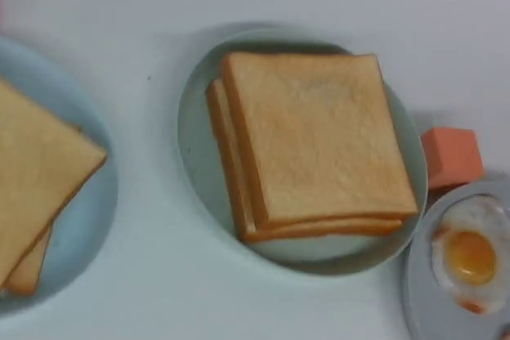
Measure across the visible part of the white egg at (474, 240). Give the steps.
Real span: about 8.8 cm
Edges: (473, 196), (477, 313)
Span in the image = sqrt((477 - 473)^2 + (313 - 196)^2) = 117 px
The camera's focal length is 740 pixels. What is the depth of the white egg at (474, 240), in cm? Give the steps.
Depth = focal length * real span / span in the image = 740 * 8.8 / 117 = 55.7 cm
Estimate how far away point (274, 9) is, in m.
0.573
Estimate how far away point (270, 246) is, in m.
0.489
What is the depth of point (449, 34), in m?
0.625
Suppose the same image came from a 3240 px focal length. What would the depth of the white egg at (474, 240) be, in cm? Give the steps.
Depth = focal length * real span / span in the image = 3240 * 8.8 / 117 = 243.7 cm
